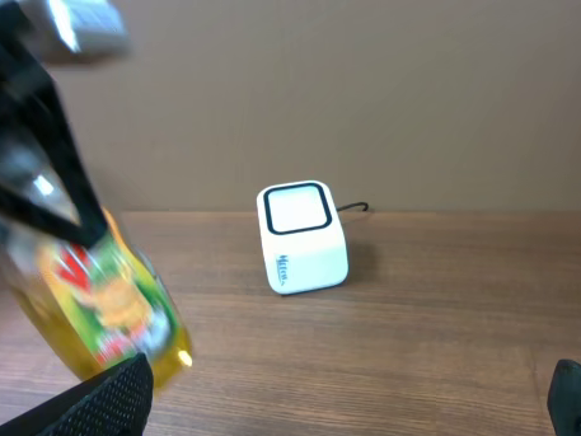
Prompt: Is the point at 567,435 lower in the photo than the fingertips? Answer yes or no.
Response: Yes

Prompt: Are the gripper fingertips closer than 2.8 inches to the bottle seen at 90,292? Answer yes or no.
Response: No

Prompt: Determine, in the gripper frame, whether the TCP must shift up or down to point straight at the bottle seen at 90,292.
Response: Down

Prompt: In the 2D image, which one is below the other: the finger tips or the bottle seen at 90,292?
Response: The finger tips

